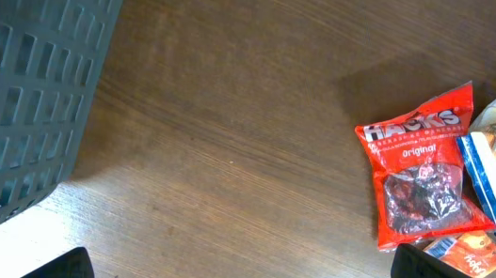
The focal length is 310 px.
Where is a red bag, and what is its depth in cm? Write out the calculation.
Location: (416, 160)
Edges: (414, 111), (437, 235)
Size in pixels = √((437 − 414)² + (235 − 111)²) = 126 px
Real size ≈ 13.0 cm
Distance = focal length × real size / size in pixels = 310 × 13.0 / 126 = 32.0 cm
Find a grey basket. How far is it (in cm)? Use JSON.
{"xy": [27, 32], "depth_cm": 19.6}
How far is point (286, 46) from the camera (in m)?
0.336
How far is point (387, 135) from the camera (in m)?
0.305
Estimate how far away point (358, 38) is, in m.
0.332
